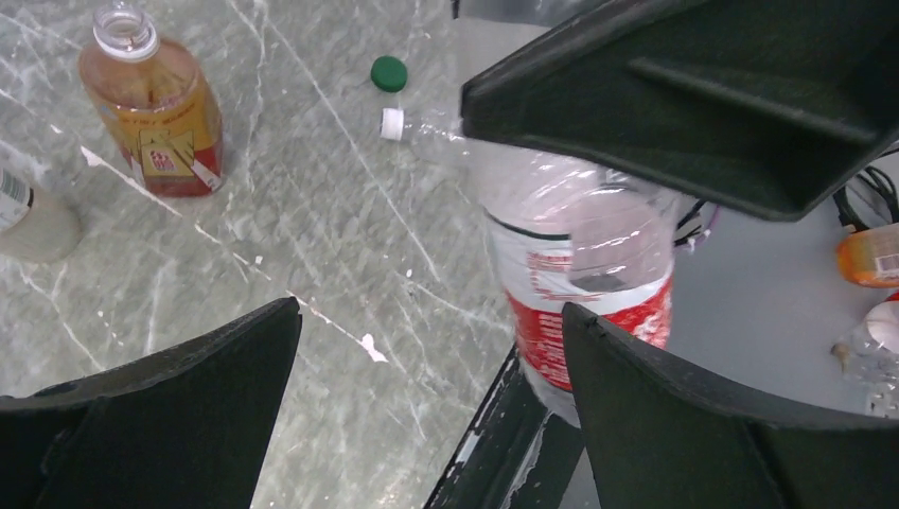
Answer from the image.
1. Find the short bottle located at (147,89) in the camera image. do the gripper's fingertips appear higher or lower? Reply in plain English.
The gripper's fingertips are lower in the camera image.
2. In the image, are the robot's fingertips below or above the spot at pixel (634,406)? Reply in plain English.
In the image, the robot's fingertips are above the spot at pixel (634,406).
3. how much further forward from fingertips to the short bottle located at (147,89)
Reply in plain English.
In the gripper's forward direction, the gap from the tips to the short bottle located at (147,89) measures 6.9 inches.
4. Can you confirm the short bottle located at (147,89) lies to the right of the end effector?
no
